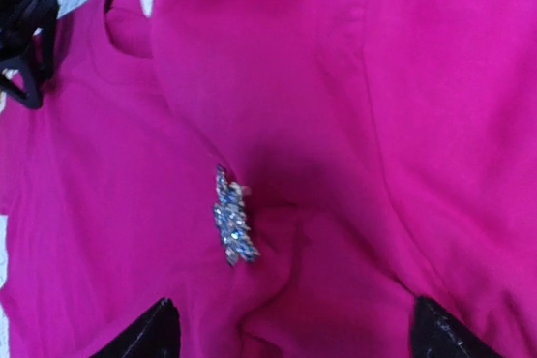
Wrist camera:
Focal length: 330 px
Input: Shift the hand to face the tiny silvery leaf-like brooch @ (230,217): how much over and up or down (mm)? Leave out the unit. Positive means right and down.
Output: [-25, -12]
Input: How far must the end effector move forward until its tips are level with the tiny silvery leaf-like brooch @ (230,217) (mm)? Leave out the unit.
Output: 37
